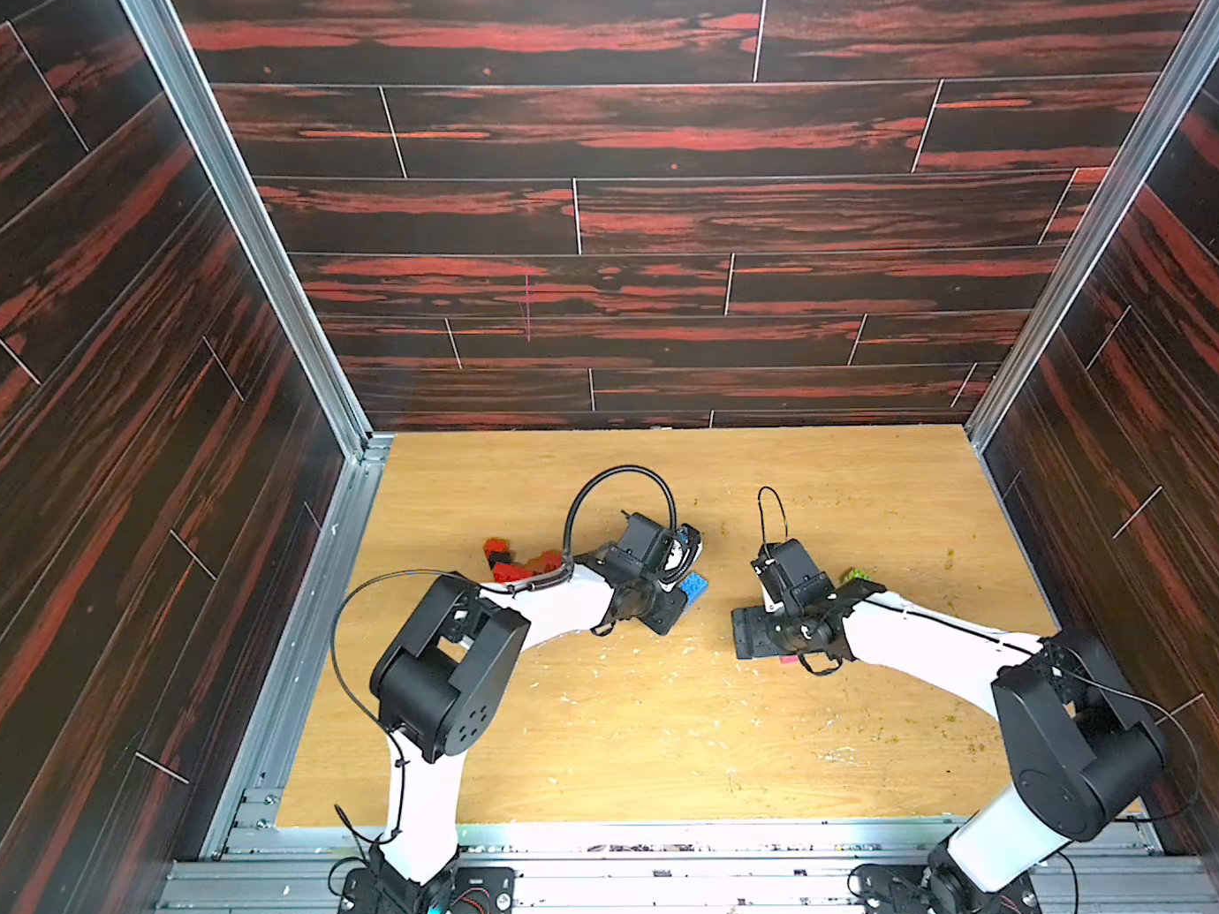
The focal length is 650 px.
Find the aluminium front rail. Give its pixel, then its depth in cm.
(593, 898), 76.4 cm
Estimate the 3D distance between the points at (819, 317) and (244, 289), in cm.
86.4
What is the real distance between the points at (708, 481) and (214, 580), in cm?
77.5
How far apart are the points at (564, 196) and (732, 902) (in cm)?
92.3
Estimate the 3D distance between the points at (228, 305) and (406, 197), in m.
0.286
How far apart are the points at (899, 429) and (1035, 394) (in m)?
0.233
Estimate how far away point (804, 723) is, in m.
0.894
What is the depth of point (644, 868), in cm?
78.5
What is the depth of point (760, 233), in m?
0.926
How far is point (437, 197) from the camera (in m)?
0.889
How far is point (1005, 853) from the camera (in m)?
0.582
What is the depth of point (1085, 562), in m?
0.970
